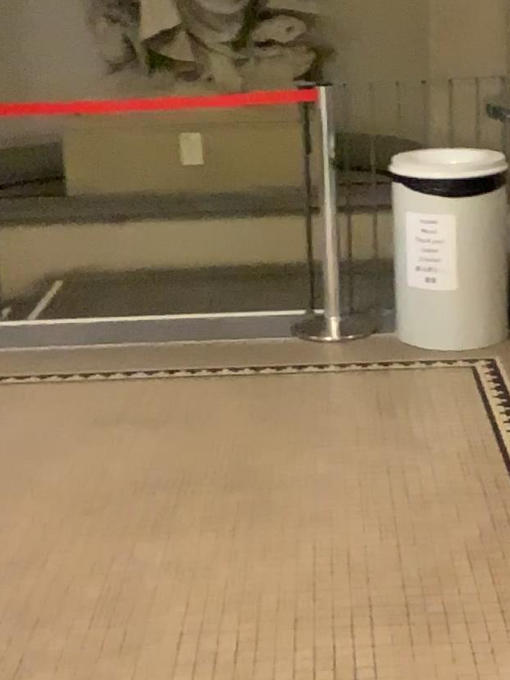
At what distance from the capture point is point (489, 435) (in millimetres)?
4216

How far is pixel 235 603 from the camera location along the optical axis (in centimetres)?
330

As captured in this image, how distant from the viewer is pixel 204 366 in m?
5.04

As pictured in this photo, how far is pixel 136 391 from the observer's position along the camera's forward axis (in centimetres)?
483

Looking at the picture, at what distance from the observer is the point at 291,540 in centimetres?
361

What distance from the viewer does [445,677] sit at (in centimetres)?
292
